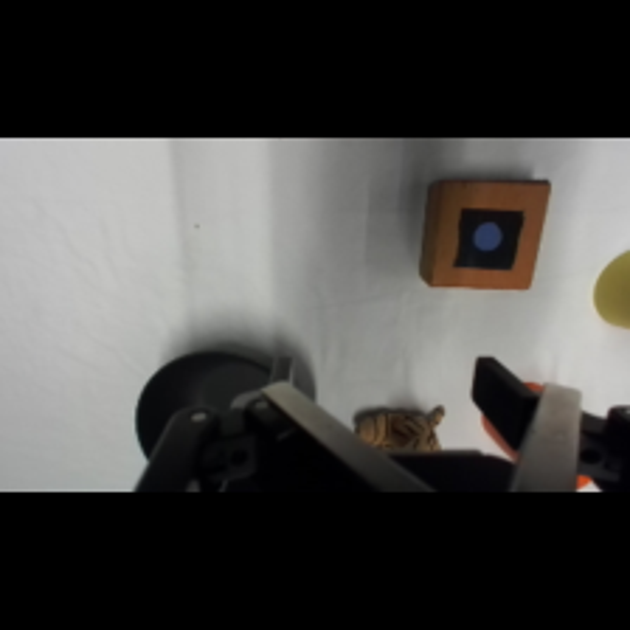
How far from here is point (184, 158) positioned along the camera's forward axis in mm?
317

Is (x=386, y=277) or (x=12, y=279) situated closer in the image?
(x=386, y=277)

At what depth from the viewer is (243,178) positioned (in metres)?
0.319

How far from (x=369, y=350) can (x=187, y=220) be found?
0.226m

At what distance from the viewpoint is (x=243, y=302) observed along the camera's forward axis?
353 mm

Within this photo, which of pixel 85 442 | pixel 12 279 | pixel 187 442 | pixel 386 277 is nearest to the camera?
pixel 187 442

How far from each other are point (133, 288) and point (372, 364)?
265mm

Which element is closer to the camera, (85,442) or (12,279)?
(12,279)

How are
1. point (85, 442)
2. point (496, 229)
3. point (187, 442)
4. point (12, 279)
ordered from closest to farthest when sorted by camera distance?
point (187, 442)
point (496, 229)
point (12, 279)
point (85, 442)

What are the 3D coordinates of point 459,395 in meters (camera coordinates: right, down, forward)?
(0.154, 0.082, 0.366)

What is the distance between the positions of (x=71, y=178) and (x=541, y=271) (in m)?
0.461

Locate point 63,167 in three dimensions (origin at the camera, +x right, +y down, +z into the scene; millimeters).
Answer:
(-244, -147, 328)

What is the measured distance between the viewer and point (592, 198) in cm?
30.2

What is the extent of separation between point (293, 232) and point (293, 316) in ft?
0.280

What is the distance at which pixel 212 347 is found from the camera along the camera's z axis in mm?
371

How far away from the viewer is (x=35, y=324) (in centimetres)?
37.8

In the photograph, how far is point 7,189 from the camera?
1.109 ft

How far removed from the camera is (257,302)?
0.352 meters

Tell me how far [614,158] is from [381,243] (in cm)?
20.7

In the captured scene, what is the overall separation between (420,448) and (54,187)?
434 mm

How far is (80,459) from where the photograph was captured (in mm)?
428

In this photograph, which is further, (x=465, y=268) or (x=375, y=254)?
(x=375, y=254)

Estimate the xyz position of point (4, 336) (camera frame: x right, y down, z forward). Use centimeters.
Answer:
(-35.3, 1.9, 38.5)
